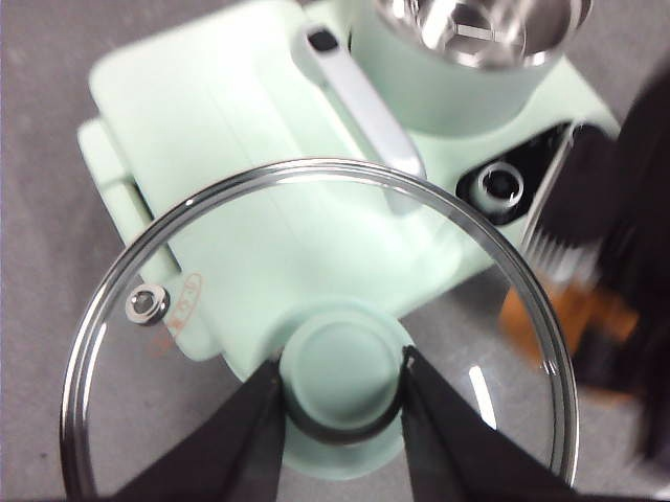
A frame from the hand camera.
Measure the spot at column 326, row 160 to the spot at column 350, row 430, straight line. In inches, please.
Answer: My estimate is 4.0 in.
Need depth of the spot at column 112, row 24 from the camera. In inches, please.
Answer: Its depth is about 17.3 in.
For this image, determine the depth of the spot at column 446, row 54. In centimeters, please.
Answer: About 28.5 cm.
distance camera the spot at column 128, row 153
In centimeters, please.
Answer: Looks like 30.9 cm.
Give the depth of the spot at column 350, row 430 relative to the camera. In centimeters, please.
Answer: Around 10.0 cm.
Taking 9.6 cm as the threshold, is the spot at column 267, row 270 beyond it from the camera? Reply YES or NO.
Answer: YES
